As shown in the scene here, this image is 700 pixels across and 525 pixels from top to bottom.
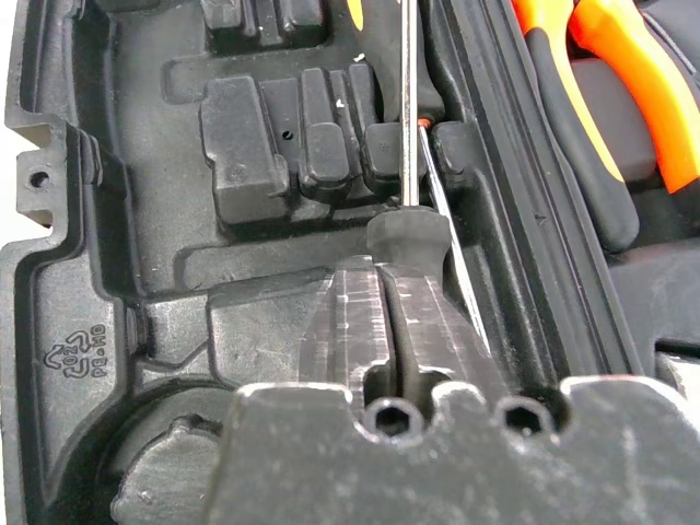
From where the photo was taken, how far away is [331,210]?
13.8 cm

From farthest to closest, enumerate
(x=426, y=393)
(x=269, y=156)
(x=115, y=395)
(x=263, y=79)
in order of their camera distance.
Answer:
(x=263, y=79) → (x=269, y=156) → (x=115, y=395) → (x=426, y=393)

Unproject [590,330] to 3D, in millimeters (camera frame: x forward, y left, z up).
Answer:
(120, -68, -20)

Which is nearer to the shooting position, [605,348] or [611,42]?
[605,348]

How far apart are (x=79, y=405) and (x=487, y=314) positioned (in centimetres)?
11.3

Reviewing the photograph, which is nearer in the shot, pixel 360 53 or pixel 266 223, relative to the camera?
pixel 266 223

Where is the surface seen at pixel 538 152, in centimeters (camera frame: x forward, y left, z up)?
(13.4, -6.0, 3.3)

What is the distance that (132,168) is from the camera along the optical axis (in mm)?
144

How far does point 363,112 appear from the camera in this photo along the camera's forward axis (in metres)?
0.14

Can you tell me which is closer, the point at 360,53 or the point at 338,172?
the point at 338,172

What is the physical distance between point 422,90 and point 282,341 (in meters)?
0.09

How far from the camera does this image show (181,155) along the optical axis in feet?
0.48

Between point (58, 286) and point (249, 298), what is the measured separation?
0.05 m

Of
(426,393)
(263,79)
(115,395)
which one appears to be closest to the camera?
(426,393)

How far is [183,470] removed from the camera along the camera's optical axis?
111 mm

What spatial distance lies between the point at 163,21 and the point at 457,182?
0.12m

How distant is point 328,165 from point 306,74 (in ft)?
0.12

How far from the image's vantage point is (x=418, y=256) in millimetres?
111

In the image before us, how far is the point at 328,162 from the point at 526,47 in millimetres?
79

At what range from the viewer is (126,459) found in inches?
4.54

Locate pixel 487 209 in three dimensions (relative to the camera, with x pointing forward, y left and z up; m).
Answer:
(0.134, -0.044, 0.015)

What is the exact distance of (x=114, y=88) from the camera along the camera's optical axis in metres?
0.15

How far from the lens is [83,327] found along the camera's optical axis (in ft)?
0.37
